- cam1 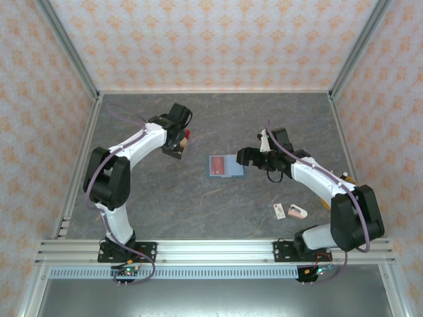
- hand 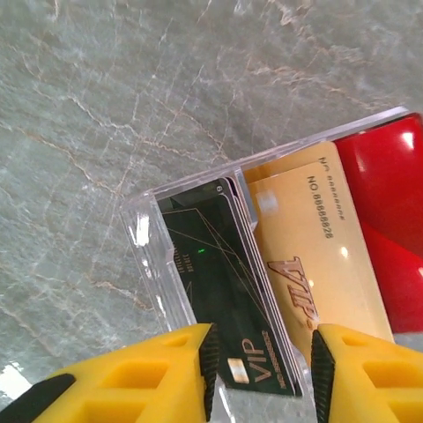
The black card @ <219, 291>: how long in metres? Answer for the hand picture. About 0.090 metres
